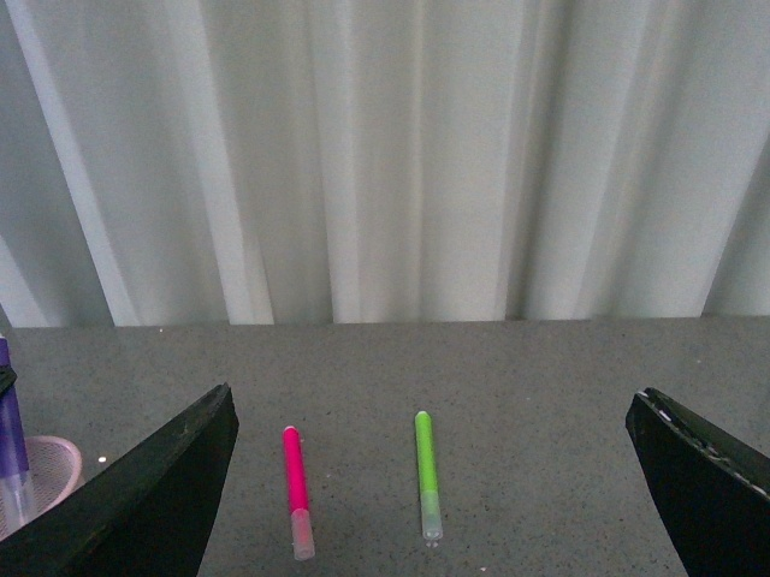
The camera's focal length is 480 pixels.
The arm nudges the purple pen at (13, 445) directly toward the pink pen at (296, 488). In which image direction does the purple pen at (13, 445) move, left or right? Right.
Which of right or left would make the claim 'the pink pen at (296, 488) isn't on the gripper's ___' a lie, judging by the camera view? Left.
If I poke the purple pen at (13, 445) on its left side, will it slide toward the centre of the photo? Yes.
